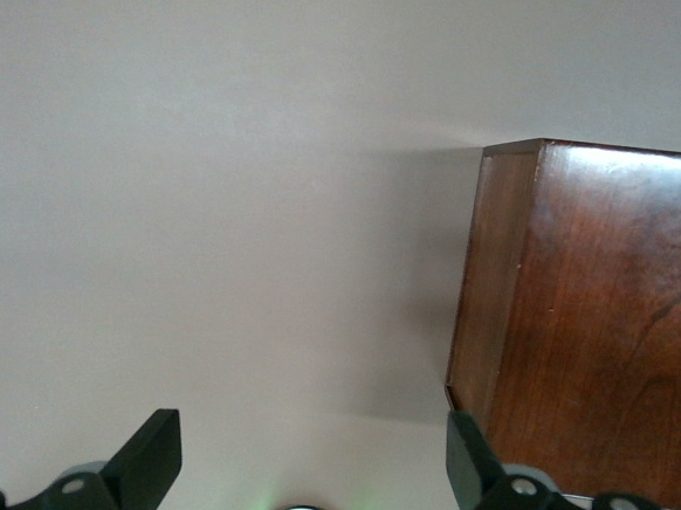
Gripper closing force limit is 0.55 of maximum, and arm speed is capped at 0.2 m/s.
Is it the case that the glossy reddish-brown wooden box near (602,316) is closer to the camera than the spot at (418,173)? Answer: yes
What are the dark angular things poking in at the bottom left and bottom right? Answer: The gripper's fingers.
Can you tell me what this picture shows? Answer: A glossy reddish-brown wooden box or cabinet stands against a plain pale wall, with two black gripper fingers at the bottom edge.
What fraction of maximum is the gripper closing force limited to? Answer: 0.55 of maximum
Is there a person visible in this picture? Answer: No, nobody is visible.
